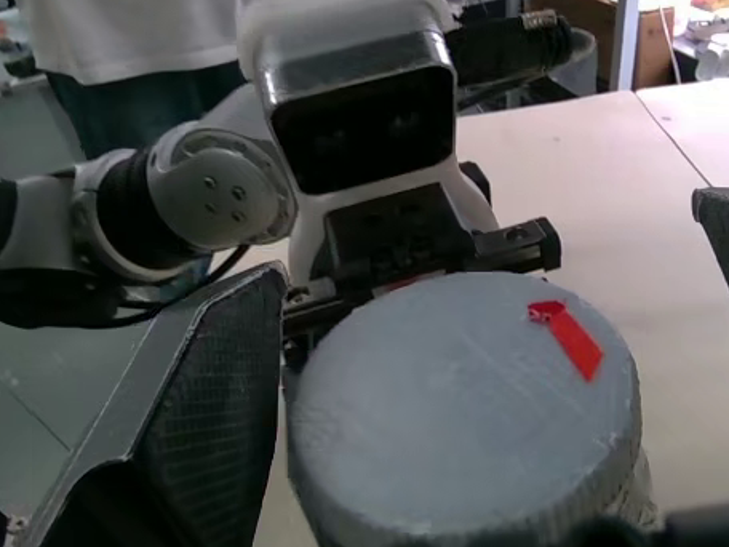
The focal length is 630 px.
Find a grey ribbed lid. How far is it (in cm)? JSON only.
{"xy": [446, 423], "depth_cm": 7.3}
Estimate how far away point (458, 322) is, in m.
0.086
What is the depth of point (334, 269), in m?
0.156
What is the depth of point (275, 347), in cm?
9.4
